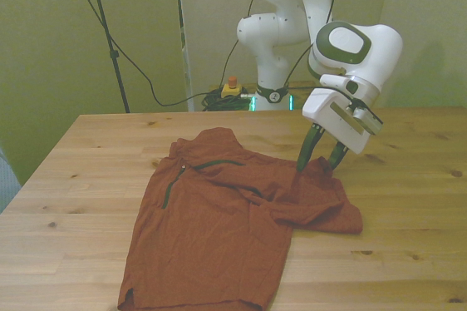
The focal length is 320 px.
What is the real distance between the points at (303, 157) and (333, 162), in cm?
9.3
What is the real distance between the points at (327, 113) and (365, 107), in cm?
8.9
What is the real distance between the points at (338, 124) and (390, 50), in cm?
17.9
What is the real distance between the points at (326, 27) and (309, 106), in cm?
17.6
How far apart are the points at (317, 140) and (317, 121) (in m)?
0.037
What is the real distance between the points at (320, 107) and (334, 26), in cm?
17.9
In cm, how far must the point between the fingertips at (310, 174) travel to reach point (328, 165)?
5.3
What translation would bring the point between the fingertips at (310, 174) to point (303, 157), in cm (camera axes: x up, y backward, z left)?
3.8, 3.3, 2.2
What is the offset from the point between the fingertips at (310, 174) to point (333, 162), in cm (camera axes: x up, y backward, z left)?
2.4, -1.6, -5.5
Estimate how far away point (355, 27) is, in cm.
65.6
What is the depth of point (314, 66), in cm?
75.2
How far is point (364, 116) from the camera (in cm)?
69.7
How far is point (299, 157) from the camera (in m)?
0.664
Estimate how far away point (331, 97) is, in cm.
61.9
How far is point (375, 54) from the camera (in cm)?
64.8
